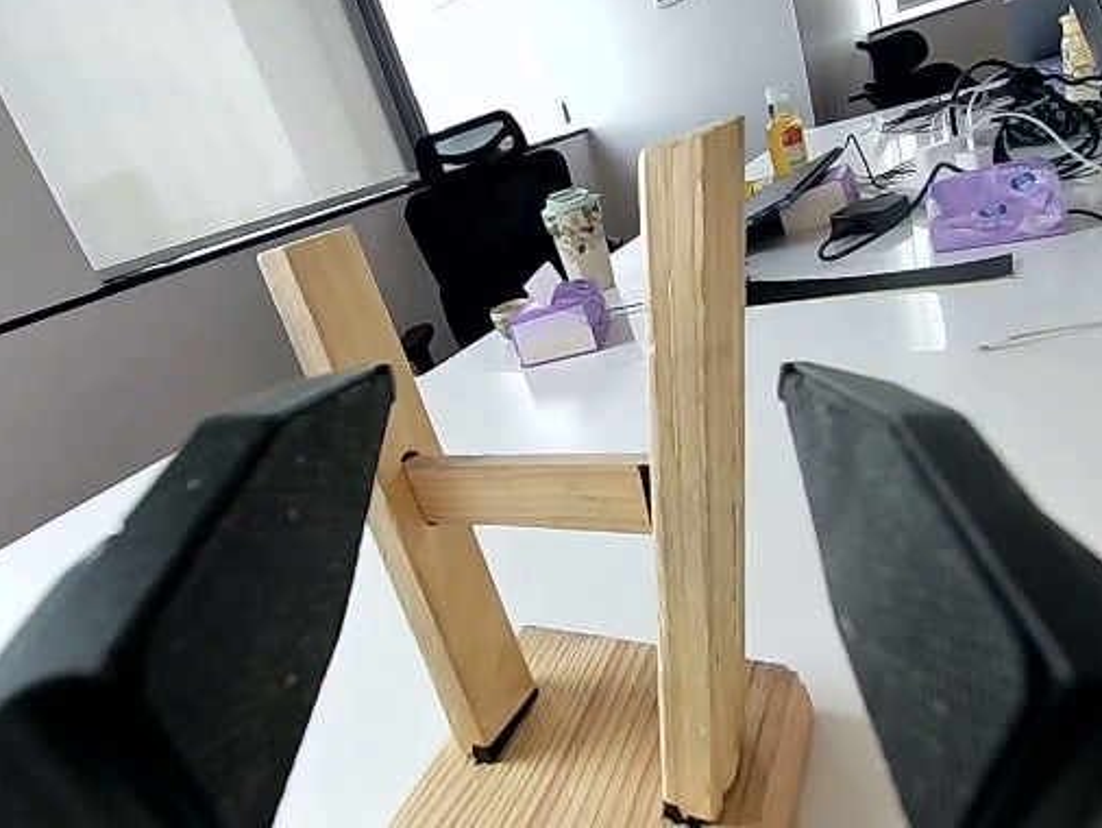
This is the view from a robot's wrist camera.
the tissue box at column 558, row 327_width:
6.9 cm
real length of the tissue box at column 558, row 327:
11.5 cm
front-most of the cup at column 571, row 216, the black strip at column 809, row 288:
the black strip
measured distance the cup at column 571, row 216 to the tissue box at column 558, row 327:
25.4 cm
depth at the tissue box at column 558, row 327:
73.9 cm
